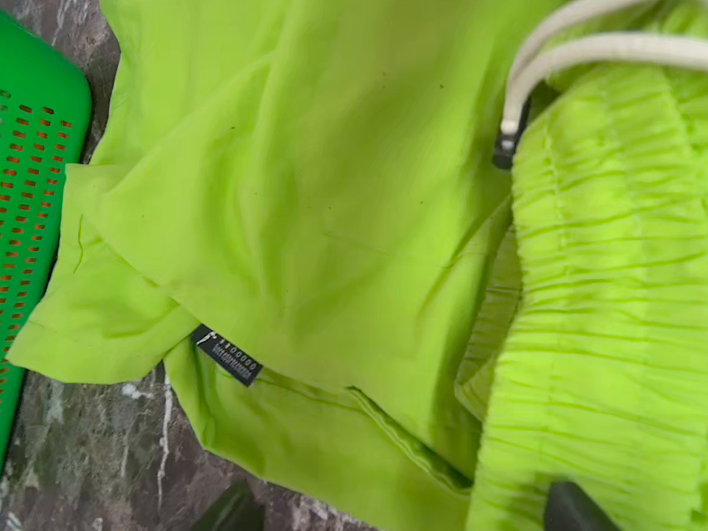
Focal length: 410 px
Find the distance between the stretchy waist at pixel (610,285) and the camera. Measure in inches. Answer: About 3.5 inches.
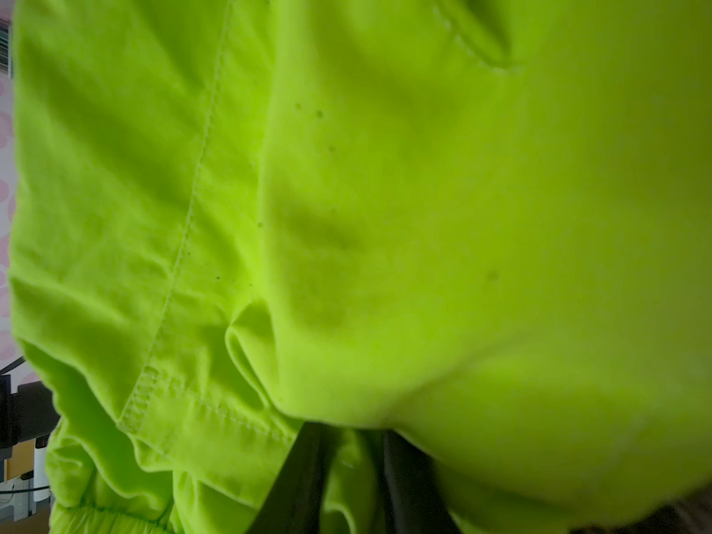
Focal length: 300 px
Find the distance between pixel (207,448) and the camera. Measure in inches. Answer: About 4.0 inches.
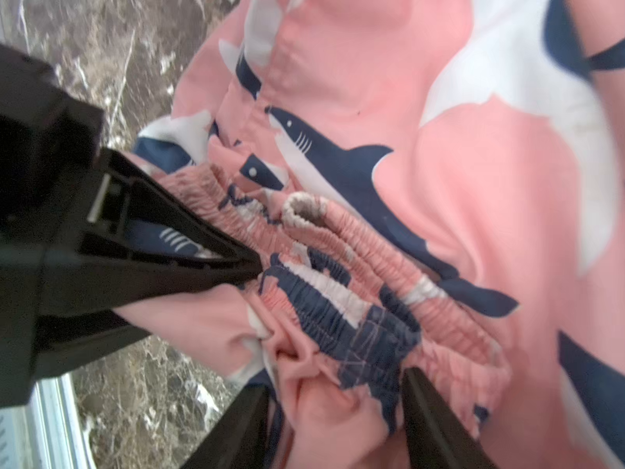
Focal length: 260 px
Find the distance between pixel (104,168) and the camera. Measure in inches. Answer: About 3.8 inches.
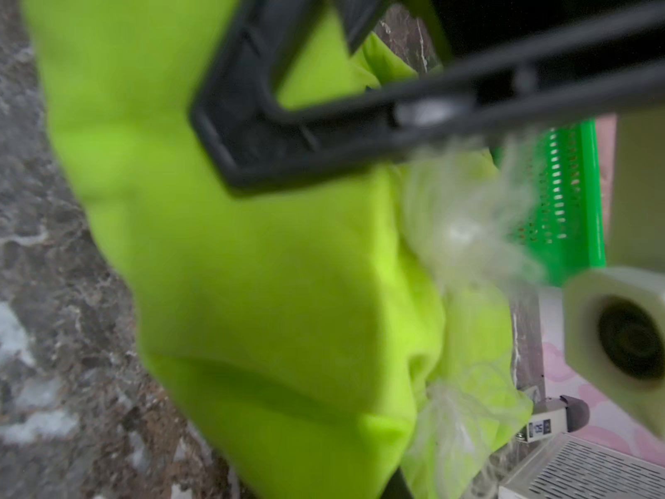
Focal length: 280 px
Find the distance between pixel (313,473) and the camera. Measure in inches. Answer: About 2.5 inches.
